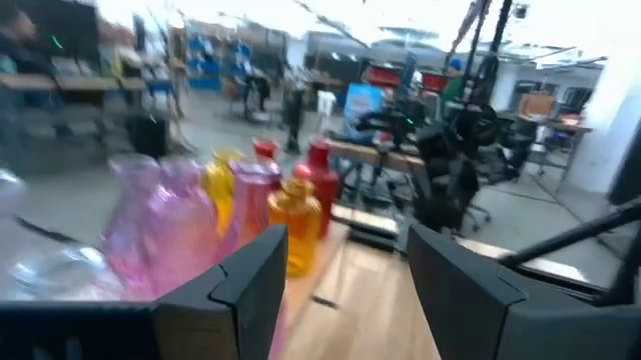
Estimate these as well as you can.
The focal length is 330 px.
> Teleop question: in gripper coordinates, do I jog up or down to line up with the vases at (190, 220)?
It's down.
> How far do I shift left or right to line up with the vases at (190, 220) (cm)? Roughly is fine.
11 cm to the left, approximately.
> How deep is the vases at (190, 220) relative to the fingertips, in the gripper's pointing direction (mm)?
120 mm forward.
